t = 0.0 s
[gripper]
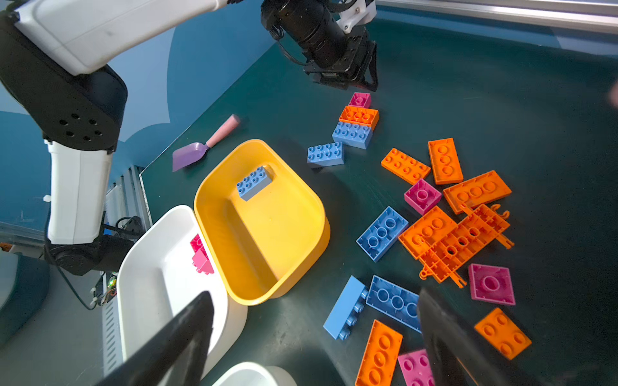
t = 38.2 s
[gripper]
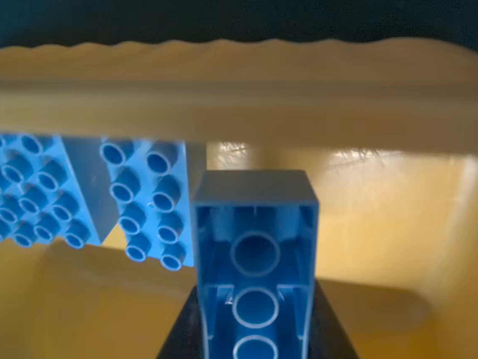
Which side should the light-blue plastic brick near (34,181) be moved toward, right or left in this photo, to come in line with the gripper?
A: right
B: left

A

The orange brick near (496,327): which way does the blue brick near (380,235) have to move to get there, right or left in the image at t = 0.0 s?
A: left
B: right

B

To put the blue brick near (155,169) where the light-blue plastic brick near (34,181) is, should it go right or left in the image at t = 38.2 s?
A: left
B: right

A

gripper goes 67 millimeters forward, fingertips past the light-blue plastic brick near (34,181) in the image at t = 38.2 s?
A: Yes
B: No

A

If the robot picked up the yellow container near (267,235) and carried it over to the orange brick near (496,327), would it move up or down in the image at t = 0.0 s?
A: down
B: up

A

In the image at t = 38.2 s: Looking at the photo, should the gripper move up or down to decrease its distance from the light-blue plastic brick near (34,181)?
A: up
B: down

A

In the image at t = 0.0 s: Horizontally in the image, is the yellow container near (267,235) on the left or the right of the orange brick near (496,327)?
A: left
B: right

A

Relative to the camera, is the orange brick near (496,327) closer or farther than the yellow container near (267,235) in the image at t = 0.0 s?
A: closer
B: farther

A

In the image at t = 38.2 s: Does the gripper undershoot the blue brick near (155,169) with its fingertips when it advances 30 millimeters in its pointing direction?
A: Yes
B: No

B

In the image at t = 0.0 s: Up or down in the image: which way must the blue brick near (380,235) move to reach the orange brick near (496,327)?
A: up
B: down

B

